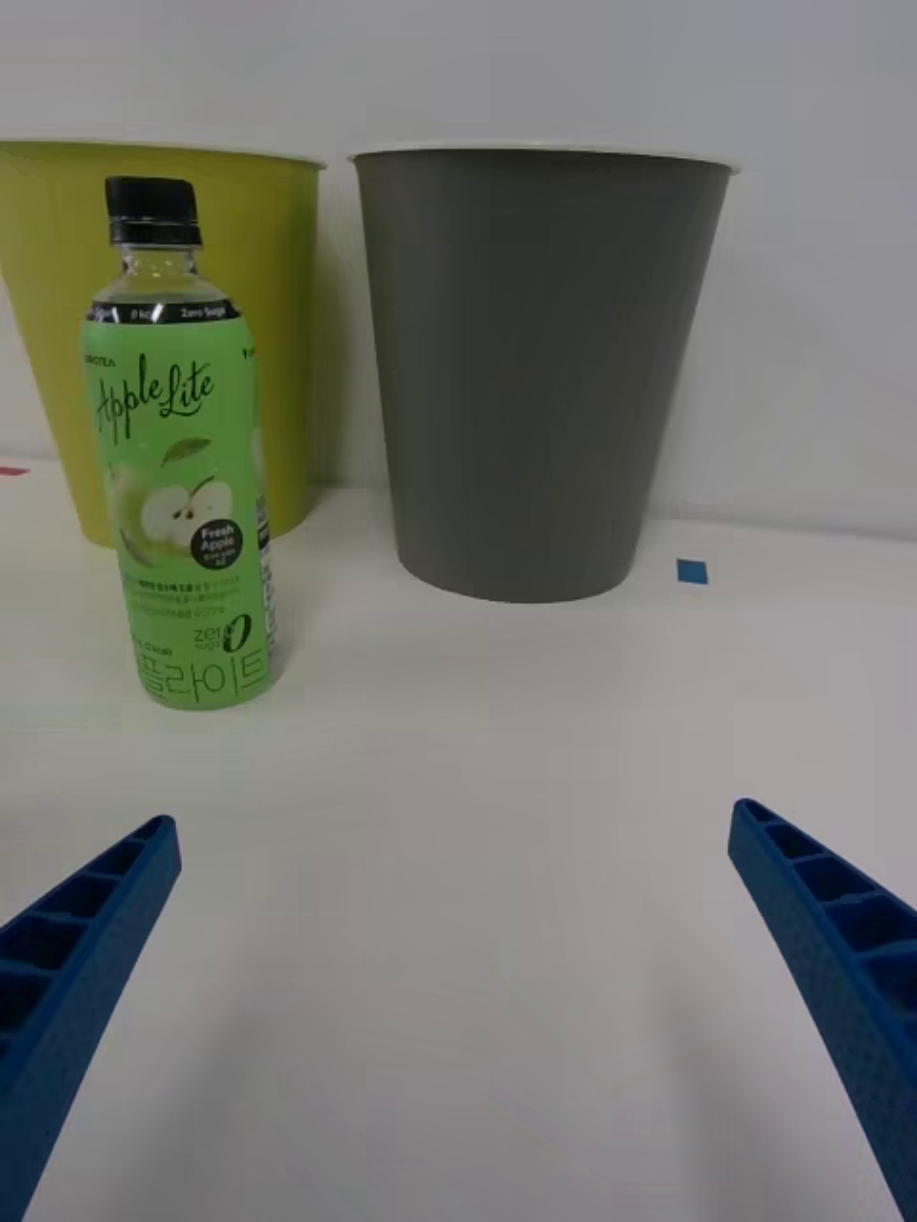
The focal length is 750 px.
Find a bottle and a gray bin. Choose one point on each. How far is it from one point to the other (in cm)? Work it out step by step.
Bottle: pixel (172, 384), depth ≈ 26.6 cm
Gray bin: pixel (530, 350), depth ≈ 36.3 cm
Offset across the image ≈ 14.5 cm
Depth offset = 36.3 - 26.6 = 9.7 cm
Total distance = √(offset across the image² + depth offset²) = √(14.5² + 9.7²) = 17.4 cm
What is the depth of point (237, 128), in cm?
51.2
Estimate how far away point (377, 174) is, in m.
0.36
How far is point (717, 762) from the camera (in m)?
0.31
